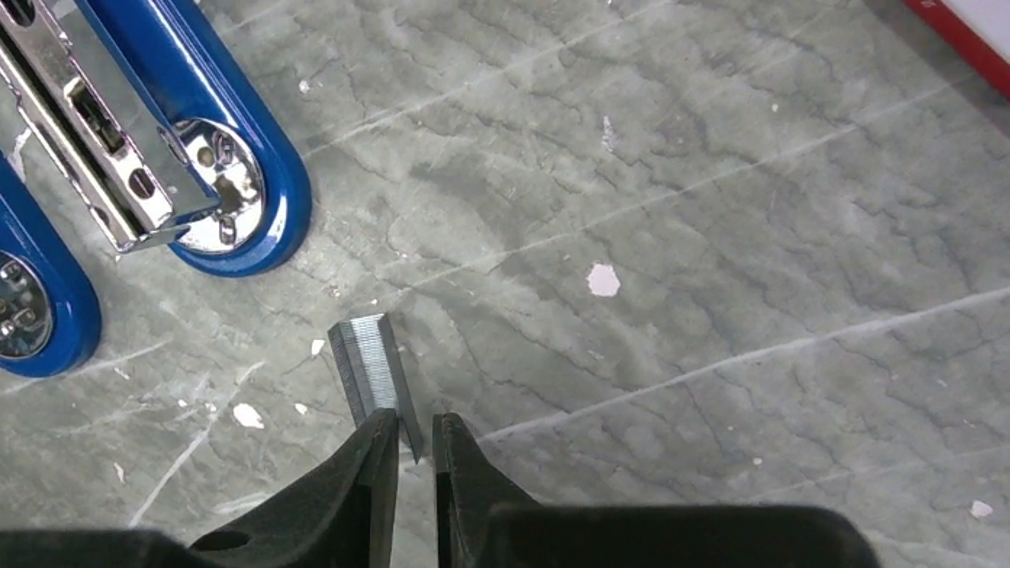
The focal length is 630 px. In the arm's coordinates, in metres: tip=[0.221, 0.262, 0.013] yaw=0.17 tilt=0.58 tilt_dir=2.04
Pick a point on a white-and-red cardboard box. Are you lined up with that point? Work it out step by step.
White-and-red cardboard box: pixel (1003, 58)
Where the gripper would land: (420, 415)
Error right in the picture ≈ 0.101 m
Error up in the picture ≈ 0.077 m
Picture right, in the arm's axes = (cos(yaw), sin(yaw)) = (cos(0.17), sin(0.17)) = (0.986, 0.169)
Picture up, in the arm's axes = (-sin(yaw), cos(yaw)) = (-0.169, 0.986)
Move = error right · picture right + error up · picture up = 0.101 · (0.986, 0.169) + 0.077 · (-0.169, 0.986) = (0.087, 0.093) m
Goal = tip + move = (0.221, 0.262) + (0.087, 0.093) = (0.308, 0.355) m
Distance to move = √(0.087² + 0.093²) = 0.127 m
Lined up (within 0.02 m)? 0.127 ≥ 0.02, so no
